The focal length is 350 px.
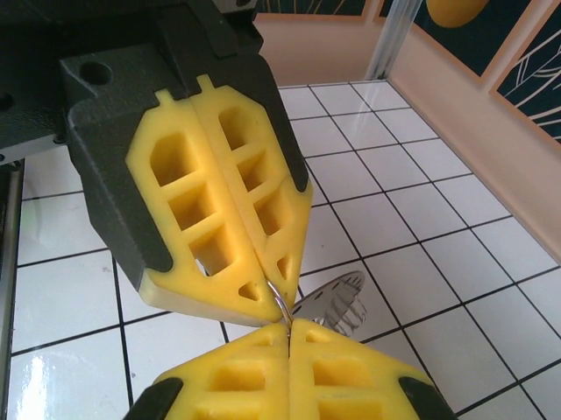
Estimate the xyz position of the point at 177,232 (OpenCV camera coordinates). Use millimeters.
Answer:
(-23, 4, 77)

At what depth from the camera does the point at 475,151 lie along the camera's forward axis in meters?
0.659

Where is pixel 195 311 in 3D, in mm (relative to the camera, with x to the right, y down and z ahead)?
(-22, 26, 92)

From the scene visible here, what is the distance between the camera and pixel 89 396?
31.8cm

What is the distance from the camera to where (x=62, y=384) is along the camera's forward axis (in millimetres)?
321

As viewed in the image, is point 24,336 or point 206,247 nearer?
point 206,247

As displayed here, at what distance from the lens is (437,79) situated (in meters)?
0.710

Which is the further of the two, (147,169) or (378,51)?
(378,51)

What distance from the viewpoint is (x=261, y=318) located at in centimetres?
9.0

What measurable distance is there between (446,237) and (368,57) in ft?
1.655

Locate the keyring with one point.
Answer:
(337, 297)

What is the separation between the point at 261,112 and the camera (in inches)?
3.61

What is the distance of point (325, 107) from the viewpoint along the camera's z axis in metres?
0.680

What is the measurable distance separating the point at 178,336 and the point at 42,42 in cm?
34.2

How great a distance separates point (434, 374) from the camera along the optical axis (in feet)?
1.258

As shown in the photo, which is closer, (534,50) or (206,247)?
(206,247)

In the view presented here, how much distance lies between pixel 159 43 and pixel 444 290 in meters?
0.470

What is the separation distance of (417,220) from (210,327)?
0.344 m
